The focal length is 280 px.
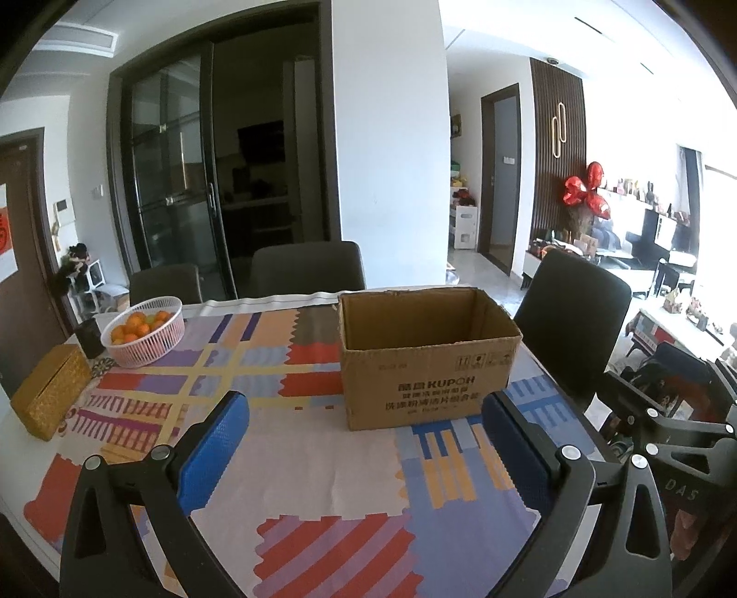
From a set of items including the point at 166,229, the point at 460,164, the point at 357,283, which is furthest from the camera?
the point at 460,164

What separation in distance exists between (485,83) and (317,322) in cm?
364.3

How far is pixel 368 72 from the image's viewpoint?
41.86 inches

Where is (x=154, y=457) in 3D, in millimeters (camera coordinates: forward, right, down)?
(60, -64, 44)

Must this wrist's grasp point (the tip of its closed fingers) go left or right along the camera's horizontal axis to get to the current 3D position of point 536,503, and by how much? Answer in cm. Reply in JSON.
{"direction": "right", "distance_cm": 5.1}

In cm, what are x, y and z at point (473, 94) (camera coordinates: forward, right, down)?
(272.4, 144.9, -291.6)

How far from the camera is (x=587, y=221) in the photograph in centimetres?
201.6

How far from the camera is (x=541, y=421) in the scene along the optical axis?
0.37 m

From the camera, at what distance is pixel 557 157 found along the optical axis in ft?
6.05

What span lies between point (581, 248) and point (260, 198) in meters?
2.82

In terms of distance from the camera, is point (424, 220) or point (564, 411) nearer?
point (564, 411)

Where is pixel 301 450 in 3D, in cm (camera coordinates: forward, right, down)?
(36.0, -9.1, 19.5)

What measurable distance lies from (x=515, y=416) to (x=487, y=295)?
0.37 meters

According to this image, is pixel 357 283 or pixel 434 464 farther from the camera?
pixel 357 283

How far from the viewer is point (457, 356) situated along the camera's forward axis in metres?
0.33

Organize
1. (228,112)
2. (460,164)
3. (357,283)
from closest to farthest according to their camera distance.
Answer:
1. (357,283)
2. (228,112)
3. (460,164)

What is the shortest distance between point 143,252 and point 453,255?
3373 mm

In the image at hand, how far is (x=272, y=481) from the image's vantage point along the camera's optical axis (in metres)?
0.31

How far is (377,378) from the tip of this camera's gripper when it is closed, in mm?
210

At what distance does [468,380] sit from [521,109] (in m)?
2.92

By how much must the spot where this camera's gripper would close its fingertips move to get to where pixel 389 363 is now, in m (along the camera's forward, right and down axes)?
(0.193, 0.029, 0.024)

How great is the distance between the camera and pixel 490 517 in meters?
0.25

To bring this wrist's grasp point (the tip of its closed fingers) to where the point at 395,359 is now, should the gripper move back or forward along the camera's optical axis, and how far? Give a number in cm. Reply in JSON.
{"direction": "forward", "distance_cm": 19.1}

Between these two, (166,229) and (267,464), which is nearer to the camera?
(267,464)

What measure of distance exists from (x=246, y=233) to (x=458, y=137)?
355.6 centimetres

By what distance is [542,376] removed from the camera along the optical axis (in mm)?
458

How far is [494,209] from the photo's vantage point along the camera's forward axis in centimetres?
333.0
